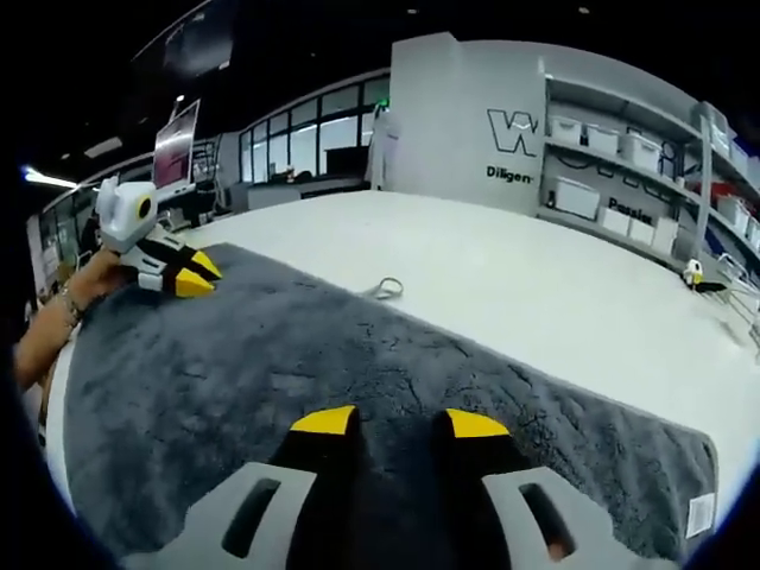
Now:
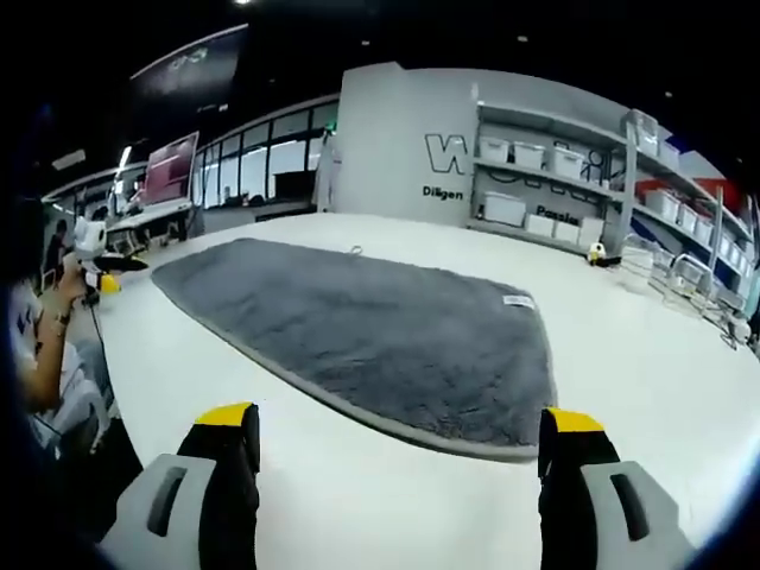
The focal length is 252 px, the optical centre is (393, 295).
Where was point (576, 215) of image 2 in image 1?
[649, 213]
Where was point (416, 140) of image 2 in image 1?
[478, 116]
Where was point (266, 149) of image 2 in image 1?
[316, 126]
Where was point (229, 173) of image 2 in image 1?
[278, 151]
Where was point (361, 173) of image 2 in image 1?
[419, 150]
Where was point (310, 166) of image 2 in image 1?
[363, 142]
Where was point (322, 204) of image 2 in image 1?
[376, 181]
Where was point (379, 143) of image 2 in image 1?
[437, 117]
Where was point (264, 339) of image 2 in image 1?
out of view
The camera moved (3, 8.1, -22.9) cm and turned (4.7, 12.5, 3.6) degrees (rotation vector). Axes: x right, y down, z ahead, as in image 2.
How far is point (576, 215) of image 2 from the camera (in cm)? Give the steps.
Match in image 1: (649, 213)
Lens distortion: too large to triangulate
Depth by eye: about 208.0 cm
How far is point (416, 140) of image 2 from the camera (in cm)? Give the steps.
Match in image 1: (478, 116)
Lens distortion: too large to triangulate
Depth by eye: about 245.4 cm
